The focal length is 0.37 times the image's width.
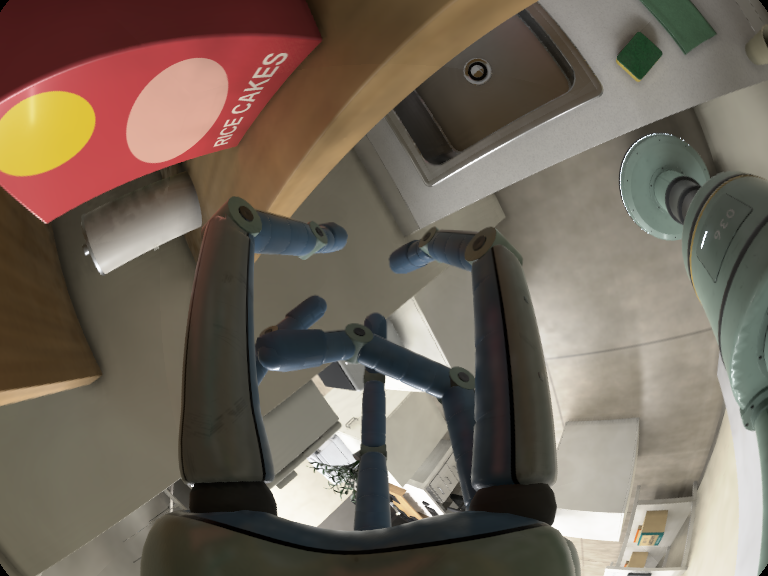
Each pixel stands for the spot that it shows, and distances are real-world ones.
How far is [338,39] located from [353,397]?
330.1 cm

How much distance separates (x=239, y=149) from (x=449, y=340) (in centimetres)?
111.2

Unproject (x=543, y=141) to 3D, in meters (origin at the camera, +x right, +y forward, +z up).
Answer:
(0.353, 0.505, 0.325)

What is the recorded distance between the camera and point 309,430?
588 millimetres

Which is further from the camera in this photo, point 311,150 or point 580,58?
point 580,58

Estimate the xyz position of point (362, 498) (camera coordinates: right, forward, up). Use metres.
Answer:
(-0.009, 0.097, -0.089)

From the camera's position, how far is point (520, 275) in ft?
0.229

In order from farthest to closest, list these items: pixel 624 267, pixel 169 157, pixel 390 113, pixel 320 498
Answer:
1. pixel 320 498
2. pixel 624 267
3. pixel 390 113
4. pixel 169 157

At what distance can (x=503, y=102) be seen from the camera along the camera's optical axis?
0.642 metres

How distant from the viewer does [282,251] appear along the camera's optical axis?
0.098 meters

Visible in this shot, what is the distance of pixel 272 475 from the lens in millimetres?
37

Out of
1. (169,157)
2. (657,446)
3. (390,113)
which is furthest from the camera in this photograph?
(657,446)

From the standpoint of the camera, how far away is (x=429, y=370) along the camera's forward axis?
112 millimetres

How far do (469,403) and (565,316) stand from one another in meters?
1.752

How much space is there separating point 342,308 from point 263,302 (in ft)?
0.661

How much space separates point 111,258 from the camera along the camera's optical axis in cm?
24.4

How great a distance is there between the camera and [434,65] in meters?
0.106

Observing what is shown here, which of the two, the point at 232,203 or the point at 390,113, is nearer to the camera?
the point at 232,203

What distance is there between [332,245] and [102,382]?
57.2 cm

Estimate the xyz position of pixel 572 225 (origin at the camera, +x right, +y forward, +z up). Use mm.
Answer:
(987, 1244, 327)

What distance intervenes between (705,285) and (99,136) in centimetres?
65.7

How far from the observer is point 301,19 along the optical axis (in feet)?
0.292

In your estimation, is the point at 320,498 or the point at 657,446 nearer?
the point at 657,446
